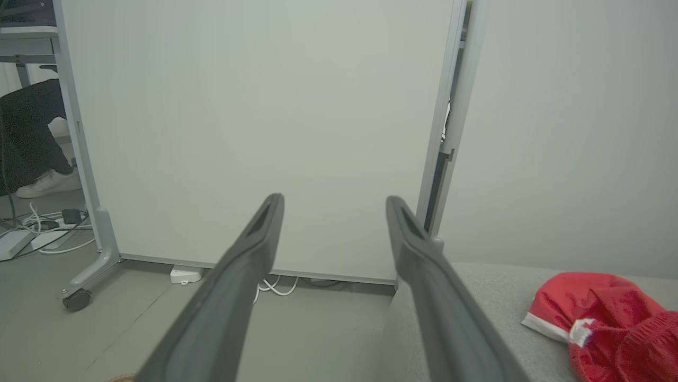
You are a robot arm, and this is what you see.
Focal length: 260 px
Operator: Which of the surface at (516,215) and the surface at (412,54) is the camera farther from?
Robot: The surface at (516,215)
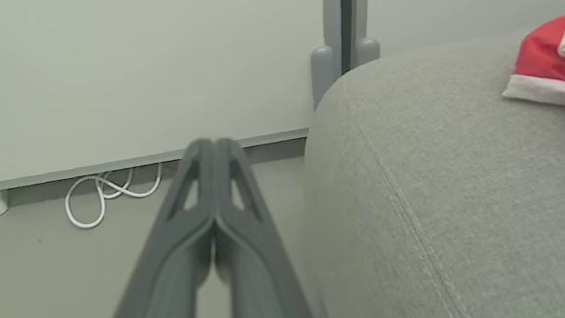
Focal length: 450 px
Operator: Which of the surface at (287,3) and the surface at (483,122) is the camera farther from?
Robot: The surface at (287,3)
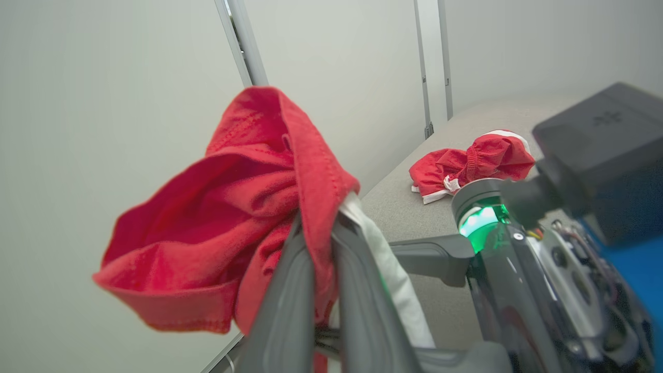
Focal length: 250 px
Operator: Which of the surface at (571,29) and the surface at (79,355) is the camera farther from?
Robot: The surface at (571,29)
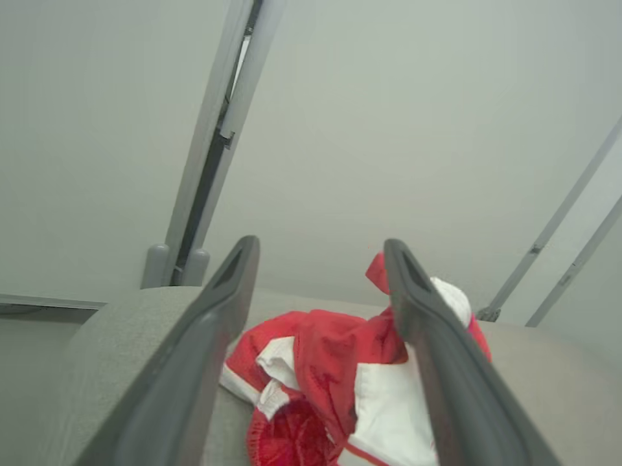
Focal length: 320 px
Operator: Which of the surface at (109,182) and the surface at (11,77) is the camera farther from?
Robot: The surface at (109,182)
